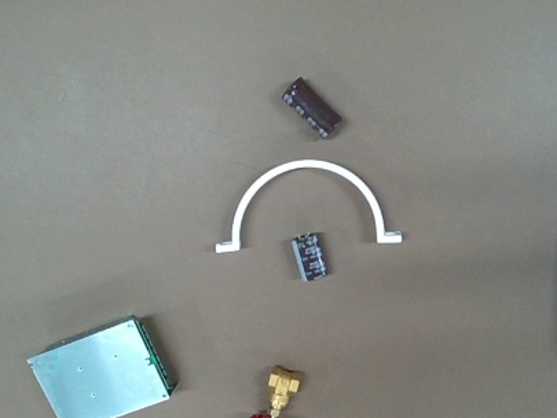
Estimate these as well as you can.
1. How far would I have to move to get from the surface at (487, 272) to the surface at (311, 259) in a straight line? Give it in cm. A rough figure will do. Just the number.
20
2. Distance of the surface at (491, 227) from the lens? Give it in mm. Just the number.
576
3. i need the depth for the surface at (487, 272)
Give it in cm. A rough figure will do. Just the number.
58
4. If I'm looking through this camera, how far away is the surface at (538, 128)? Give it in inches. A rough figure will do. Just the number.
22
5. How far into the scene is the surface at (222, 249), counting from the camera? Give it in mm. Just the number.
571
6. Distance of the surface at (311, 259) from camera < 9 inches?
no
